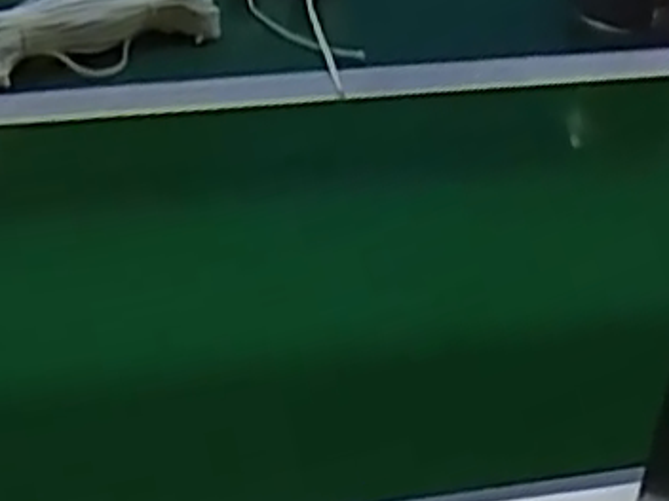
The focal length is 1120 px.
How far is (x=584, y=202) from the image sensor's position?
40.64 inches

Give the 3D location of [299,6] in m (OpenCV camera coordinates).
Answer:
(-0.031, -0.212, 0.978)

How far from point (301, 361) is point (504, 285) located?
203 millimetres

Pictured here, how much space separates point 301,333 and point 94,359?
0.191m

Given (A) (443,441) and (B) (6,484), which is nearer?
(B) (6,484)

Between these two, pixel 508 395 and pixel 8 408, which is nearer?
pixel 8 408

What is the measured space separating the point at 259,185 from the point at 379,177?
0.366ft

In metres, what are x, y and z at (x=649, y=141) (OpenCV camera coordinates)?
(0.284, -0.099, 1.017)

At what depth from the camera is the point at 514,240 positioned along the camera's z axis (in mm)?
1043

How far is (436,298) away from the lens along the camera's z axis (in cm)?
105.0

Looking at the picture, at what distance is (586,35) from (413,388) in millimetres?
354

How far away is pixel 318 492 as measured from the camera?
1.031 m

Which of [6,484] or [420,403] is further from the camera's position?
[420,403]

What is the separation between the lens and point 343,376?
104.2cm

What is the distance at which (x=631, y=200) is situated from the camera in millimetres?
1023

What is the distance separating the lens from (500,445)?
3.420 feet

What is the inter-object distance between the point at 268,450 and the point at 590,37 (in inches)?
18.43

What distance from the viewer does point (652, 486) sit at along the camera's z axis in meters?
0.477

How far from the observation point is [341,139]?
1.033 metres

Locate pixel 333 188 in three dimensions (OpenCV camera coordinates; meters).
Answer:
(-0.001, -0.057, 1.039)

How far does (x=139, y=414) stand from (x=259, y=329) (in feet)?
0.440
